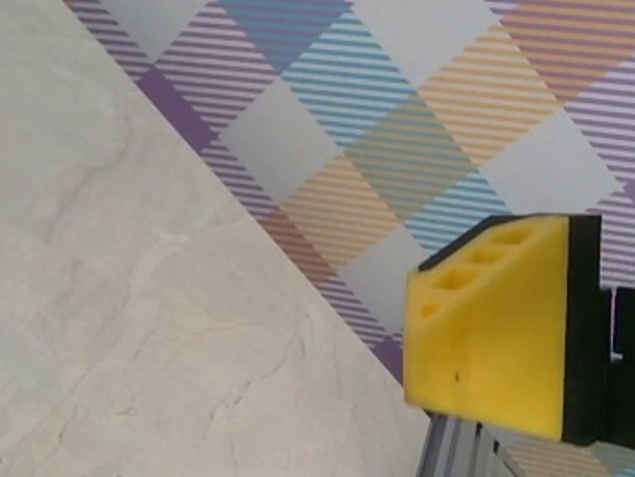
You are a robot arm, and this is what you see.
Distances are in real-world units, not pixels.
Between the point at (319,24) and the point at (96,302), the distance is 32.5 cm.
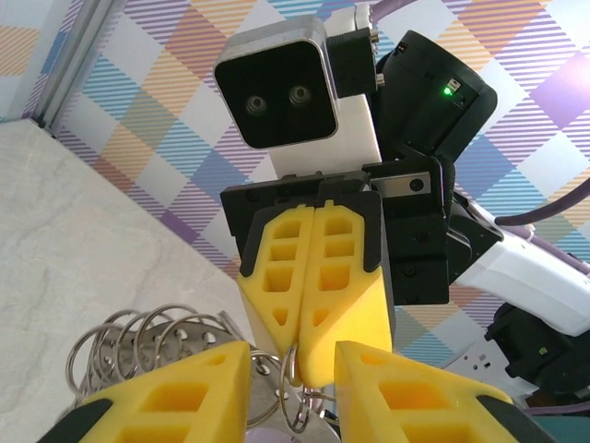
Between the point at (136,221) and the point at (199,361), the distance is 64.5 cm.
